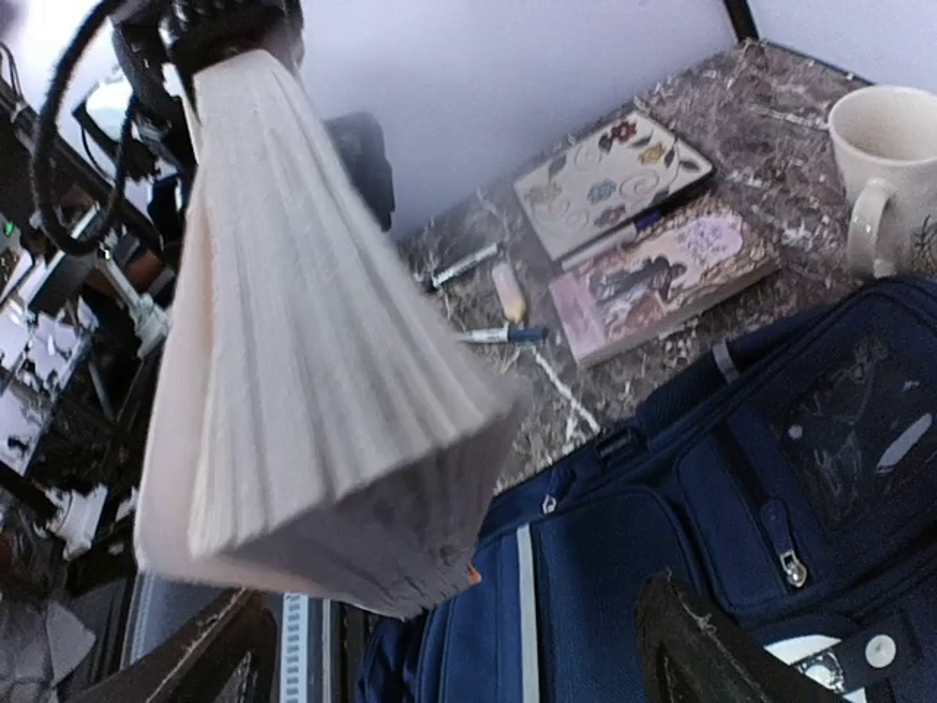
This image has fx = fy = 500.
Operator: If I poke the book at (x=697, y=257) on its left side, will it slide toward the centre of the photo?
(a) yes (b) no
Robot: b
Operator: Placing a thin print of this photo face up on a lightbox and looking down, which side would the book appear on: right or left?
(a) right (b) left
Robot: a
